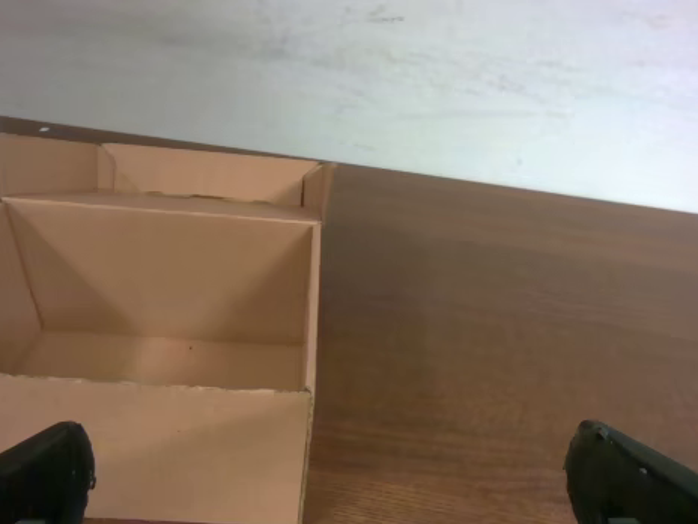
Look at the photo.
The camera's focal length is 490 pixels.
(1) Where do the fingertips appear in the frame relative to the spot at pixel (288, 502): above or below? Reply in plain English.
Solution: In the frame, the fingertips are above the spot at pixel (288, 502).
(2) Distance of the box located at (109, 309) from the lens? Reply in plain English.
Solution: The depth is 32.7 cm.
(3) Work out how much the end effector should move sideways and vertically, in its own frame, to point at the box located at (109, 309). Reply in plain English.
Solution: It's 15.2 cm left and 9.4 cm down.
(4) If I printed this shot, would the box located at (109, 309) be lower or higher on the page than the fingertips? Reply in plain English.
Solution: In the shot, the box located at (109, 309) appears higher than the fingertips.
